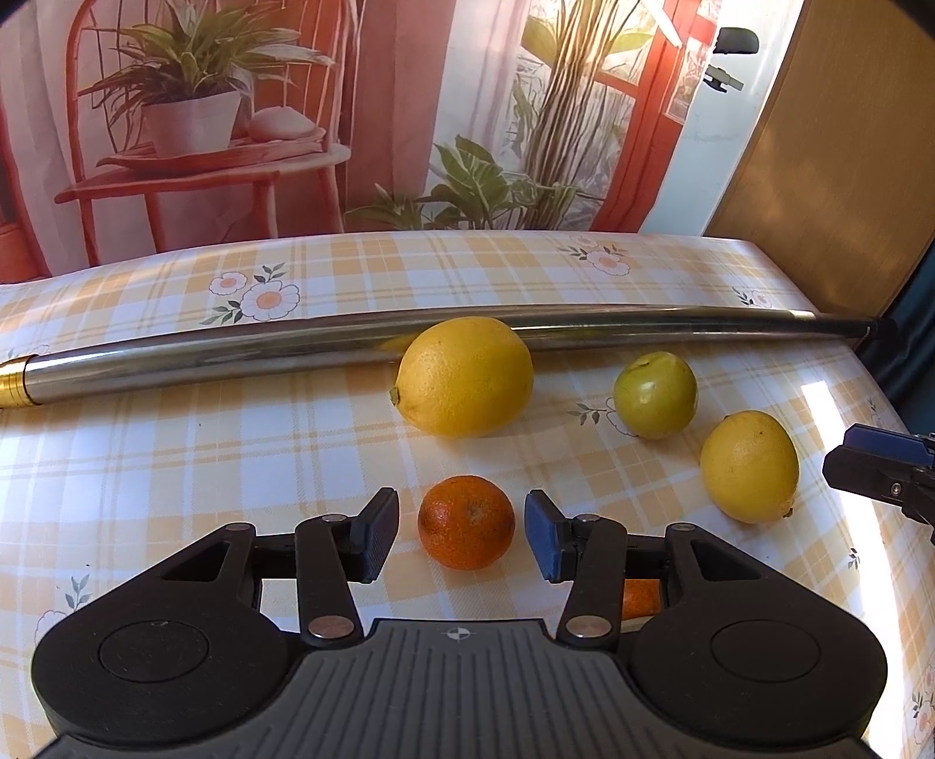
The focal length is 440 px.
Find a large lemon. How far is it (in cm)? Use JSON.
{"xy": [466, 376], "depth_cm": 17.9}
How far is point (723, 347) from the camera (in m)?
0.30
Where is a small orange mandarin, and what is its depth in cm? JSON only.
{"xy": [467, 531], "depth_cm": 15.3}
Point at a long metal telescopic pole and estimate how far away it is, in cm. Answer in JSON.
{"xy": [327, 350], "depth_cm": 20.9}
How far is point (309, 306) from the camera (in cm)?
25.5
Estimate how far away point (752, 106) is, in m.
0.59
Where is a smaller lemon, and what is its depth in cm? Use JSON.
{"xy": [749, 466], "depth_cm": 17.5}
